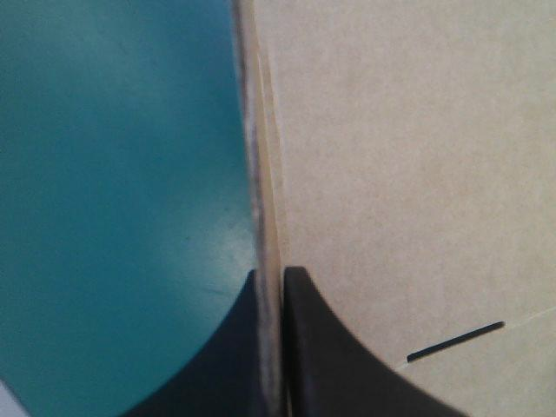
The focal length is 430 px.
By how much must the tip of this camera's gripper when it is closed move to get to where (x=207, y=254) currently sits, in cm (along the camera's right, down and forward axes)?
(-4.7, 1.4, 16.8)

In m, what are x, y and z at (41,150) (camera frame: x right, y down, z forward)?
(-0.162, -0.025, 0.301)

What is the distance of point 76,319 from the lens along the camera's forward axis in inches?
12.63

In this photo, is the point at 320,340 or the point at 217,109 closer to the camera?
the point at 320,340

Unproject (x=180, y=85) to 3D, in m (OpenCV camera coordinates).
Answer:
(-0.059, -0.064, 0.271)

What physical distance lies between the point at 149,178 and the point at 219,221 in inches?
2.16

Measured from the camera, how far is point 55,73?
0.288 meters

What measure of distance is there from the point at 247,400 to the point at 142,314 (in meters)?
0.269

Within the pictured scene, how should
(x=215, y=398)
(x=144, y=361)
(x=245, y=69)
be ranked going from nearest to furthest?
(x=215, y=398)
(x=245, y=69)
(x=144, y=361)

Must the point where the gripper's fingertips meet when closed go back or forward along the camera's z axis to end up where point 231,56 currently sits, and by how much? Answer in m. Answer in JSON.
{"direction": "forward", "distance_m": 0.141}

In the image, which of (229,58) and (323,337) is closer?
(323,337)

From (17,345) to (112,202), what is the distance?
14.9 cm

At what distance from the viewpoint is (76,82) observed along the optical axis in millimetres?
286

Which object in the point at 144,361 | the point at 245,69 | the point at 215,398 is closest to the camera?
the point at 215,398

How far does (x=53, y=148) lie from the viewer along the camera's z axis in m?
0.299

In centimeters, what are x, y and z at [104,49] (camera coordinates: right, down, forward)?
(-10.9, -8.8, 27.8)

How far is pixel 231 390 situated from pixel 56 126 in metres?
0.280

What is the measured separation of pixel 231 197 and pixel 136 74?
99 mm

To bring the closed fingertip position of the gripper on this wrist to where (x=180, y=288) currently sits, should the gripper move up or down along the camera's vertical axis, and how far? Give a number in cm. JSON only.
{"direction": "down", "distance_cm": 3.9}

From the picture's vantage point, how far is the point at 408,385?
0.215ft

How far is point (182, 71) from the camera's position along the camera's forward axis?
0.269 meters

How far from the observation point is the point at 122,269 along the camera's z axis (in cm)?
30.5

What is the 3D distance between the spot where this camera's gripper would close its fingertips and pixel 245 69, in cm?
17.1

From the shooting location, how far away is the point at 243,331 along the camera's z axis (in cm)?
8.4

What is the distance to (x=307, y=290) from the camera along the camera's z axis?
0.330ft

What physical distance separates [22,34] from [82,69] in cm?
4.9
